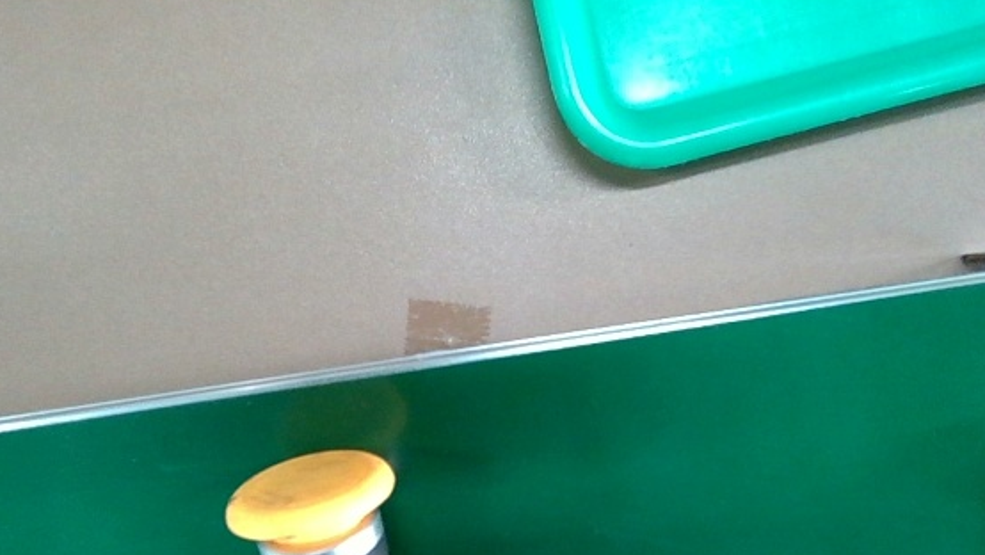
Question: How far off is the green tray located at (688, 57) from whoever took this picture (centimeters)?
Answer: The camera is 23.1 cm from the green tray located at (688, 57).

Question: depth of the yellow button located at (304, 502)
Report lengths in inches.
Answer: The camera is 6.2 in from the yellow button located at (304, 502).

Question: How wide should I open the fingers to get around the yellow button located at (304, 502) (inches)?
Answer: 1.5 in wide.

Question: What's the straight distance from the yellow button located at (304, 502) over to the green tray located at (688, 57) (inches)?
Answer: My estimate is 7.5 in.

